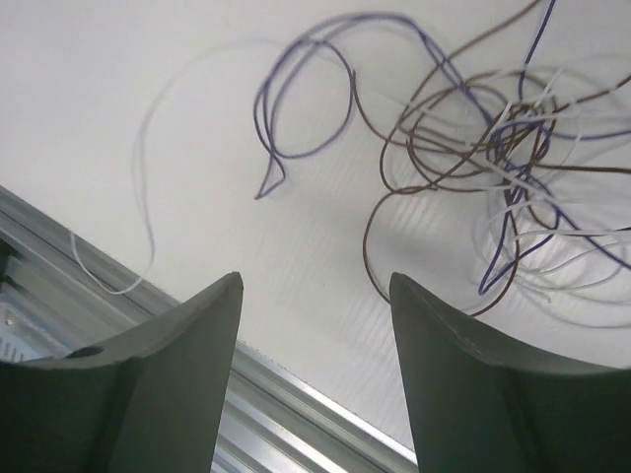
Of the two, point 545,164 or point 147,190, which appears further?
point 147,190

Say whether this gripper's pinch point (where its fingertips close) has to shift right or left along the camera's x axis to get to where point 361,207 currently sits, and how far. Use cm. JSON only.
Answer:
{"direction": "right", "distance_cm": 2.9}

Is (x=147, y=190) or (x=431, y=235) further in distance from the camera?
(x=147, y=190)

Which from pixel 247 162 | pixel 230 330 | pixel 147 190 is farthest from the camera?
pixel 147 190

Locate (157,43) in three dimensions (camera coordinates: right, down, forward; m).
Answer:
(-0.129, -0.152, 0.303)

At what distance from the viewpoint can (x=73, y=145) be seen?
0.34 m

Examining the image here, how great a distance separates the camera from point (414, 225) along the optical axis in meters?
0.25

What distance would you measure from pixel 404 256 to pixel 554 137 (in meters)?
0.11

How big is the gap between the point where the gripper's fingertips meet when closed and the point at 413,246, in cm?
12.2

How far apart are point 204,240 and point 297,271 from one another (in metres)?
0.08

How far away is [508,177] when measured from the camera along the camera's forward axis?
23.6cm

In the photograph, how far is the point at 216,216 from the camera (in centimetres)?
29.7

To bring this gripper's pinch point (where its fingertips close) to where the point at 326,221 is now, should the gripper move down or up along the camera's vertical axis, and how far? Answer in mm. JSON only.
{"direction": "up", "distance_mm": 29}

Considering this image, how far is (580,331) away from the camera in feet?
0.75

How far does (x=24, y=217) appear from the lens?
1.192ft

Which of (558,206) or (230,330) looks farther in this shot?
(558,206)

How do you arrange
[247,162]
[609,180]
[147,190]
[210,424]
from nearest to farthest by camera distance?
[210,424], [609,180], [247,162], [147,190]

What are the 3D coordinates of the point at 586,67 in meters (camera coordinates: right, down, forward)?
(0.150, -0.096, 0.220)

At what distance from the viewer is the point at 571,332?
23.0 cm

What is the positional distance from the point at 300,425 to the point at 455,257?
0.550ft

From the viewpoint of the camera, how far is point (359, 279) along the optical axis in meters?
0.27

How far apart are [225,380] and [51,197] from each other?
1.040ft

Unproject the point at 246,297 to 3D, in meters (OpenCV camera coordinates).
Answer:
(-0.056, 0.045, 0.294)

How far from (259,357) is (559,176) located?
0.771 ft

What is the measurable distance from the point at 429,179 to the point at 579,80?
98 mm

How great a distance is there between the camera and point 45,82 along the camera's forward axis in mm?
340

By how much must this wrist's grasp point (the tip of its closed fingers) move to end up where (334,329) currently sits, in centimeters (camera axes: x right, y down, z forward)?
(1.1, 4.7, 12.5)
